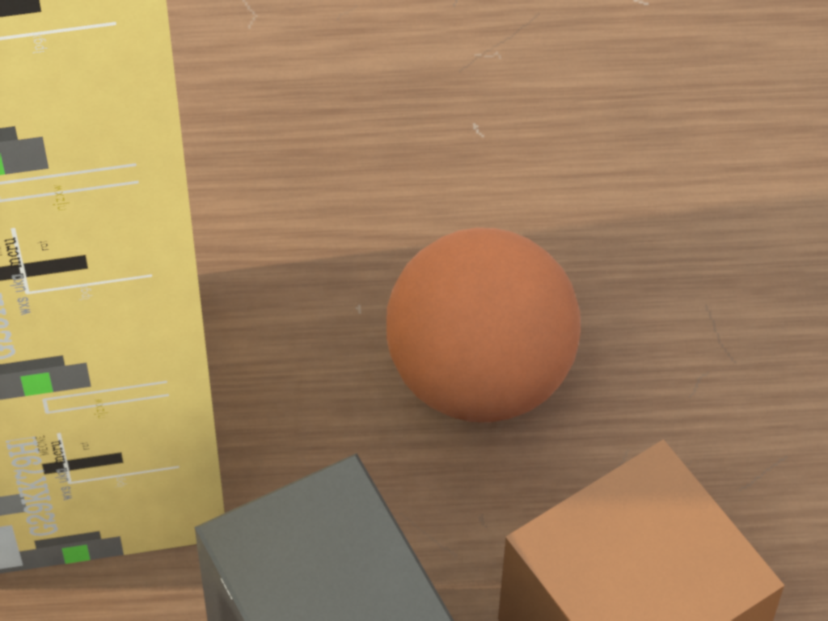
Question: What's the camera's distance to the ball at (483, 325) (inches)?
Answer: 21.2 inches

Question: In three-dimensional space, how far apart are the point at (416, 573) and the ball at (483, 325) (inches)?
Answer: 2.9 inches

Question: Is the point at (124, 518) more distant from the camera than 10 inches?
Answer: yes

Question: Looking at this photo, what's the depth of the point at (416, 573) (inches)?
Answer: 19.0 inches

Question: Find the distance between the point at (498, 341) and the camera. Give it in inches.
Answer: 21.3 inches

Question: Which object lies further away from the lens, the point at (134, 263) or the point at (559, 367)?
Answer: the point at (559, 367)

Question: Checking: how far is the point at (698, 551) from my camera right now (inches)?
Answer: 20.2 inches

